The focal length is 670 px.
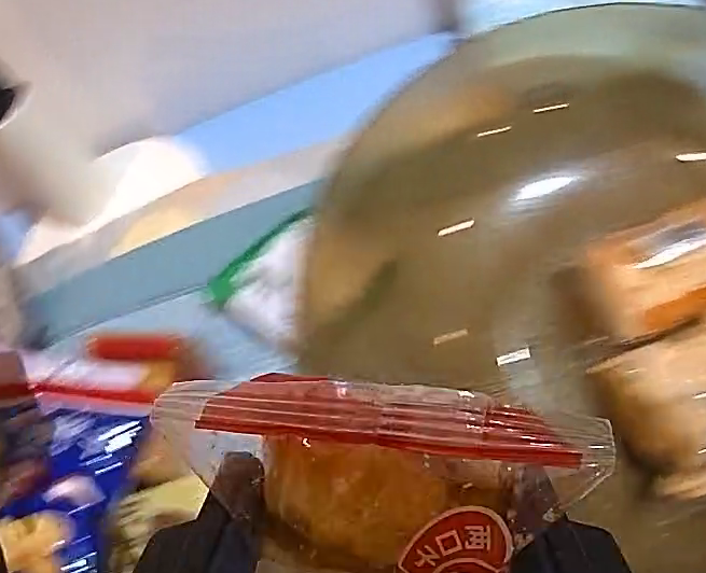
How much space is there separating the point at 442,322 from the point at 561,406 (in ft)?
0.208

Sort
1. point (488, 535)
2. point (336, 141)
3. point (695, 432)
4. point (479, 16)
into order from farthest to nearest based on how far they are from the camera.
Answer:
1. point (336, 141)
2. point (479, 16)
3. point (695, 432)
4. point (488, 535)

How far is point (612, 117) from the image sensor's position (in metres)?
0.304

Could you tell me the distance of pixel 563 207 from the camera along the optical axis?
0.302 metres

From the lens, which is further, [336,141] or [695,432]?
[336,141]

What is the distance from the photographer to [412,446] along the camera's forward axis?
3.43 inches

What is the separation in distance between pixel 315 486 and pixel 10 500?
0.698 ft

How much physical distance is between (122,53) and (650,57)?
32.1 cm

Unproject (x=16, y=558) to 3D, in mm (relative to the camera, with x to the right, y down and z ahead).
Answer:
(-139, 111, 230)

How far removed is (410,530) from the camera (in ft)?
0.290

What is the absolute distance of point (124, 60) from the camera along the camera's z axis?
0.404 meters

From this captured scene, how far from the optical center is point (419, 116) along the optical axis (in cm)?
29.2

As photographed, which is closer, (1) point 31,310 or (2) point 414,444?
(2) point 414,444

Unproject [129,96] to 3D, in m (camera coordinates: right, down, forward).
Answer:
(-0.155, -0.132, 0.428)

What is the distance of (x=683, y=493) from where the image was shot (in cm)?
20.0

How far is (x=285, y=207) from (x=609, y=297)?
0.177 meters

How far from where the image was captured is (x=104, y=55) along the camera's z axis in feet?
1.301
